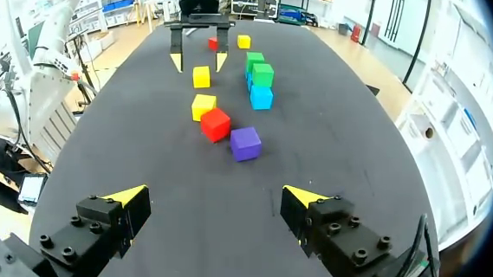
The depth at the purple cube at pixel <244, 139> is 8.7 inches.
From the image, the width of the blue cube at pixel <262, 96> is estimated at 1.5 inches.
The end yellow cube at pixel <244, 40> appears at a camera distance of 18.5 inches.
The depth at the red cube at pixel <215, 121> is 9.4 inches.
